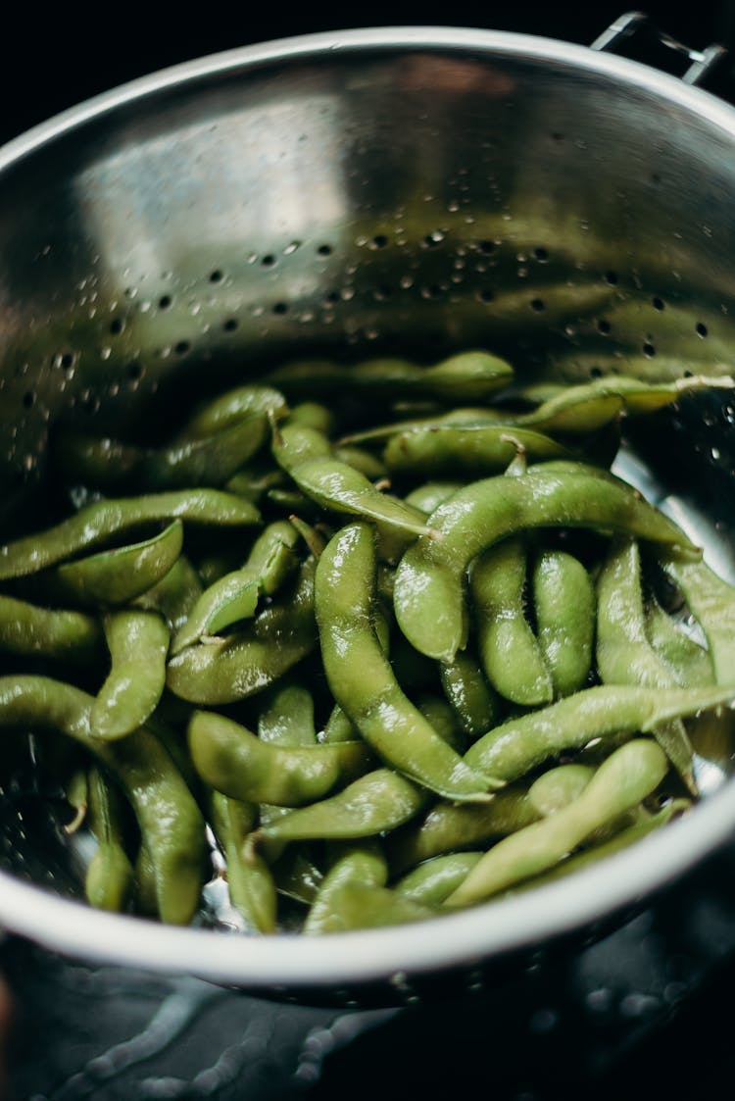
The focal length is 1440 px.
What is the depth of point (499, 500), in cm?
27.1
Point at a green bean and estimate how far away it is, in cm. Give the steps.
Position in the image: (500, 521)
Edges: (394, 596), (625, 483)
Span in pixels = √((625 − 394)² + (596 − 483)²) = 257 px
Physical span ≈ 4.8 cm
Depth = focal length × physical span ÷ span in pixels = 1440 × 4.8 ÷ 257 = 26.9 cm
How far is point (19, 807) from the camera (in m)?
0.271
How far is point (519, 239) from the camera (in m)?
0.302
